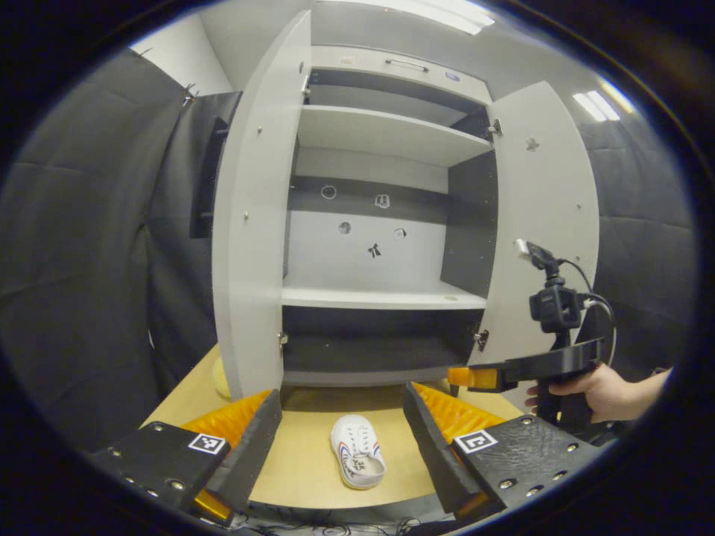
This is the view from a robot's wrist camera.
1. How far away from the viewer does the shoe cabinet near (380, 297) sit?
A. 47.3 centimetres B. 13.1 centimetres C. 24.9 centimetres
A
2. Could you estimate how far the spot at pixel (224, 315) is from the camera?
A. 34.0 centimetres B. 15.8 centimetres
B
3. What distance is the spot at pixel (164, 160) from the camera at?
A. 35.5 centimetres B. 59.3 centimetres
B
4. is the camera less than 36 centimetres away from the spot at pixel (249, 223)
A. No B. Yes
B
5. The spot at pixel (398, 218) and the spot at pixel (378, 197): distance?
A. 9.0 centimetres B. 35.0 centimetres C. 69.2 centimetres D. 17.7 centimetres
A
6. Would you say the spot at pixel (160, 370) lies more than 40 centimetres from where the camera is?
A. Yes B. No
A
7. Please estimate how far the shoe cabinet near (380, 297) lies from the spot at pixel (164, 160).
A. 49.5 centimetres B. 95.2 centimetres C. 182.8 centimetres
B
